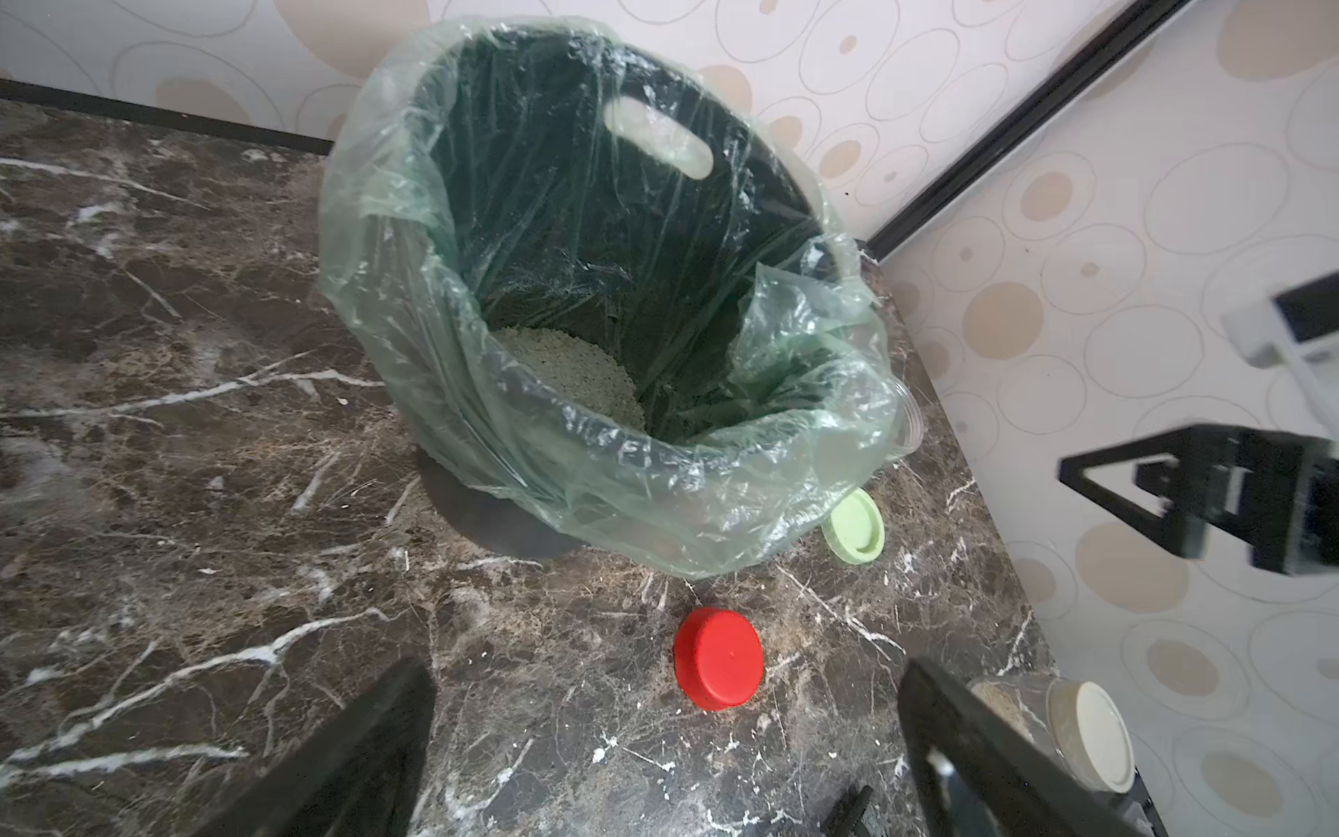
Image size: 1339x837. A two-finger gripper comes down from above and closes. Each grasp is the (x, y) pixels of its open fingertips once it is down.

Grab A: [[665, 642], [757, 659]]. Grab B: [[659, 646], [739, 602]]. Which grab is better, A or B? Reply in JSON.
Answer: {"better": "A", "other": "slips"}

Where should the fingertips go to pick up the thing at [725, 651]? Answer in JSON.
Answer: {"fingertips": [[709, 596], [714, 725]]}

